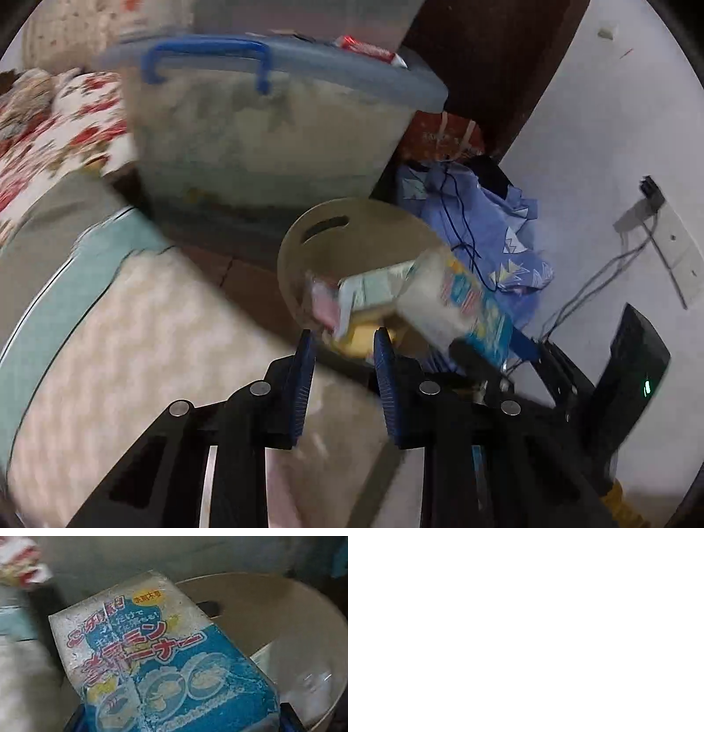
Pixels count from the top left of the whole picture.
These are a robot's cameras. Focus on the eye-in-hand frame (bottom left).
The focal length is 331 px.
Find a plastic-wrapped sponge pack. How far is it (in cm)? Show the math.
Location: (162, 679)
Opposite edges: (89, 723), (263, 672)
Size in pixels = √((263 - 89)² + (723 - 672)²) = 181 px
Actual size ≈ 5.9 cm
Distance = focal length · actual size / size in pixels = 331 · 5.9 / 181 = 10.8 cm
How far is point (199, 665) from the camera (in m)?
0.112
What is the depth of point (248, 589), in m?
0.306
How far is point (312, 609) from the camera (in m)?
0.250
